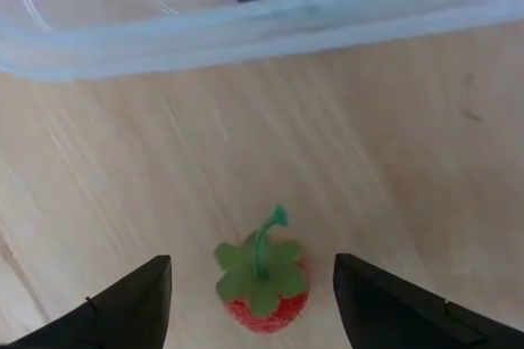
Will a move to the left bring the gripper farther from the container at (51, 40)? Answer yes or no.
no
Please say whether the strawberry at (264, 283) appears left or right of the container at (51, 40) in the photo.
right
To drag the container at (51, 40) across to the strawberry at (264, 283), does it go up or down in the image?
down
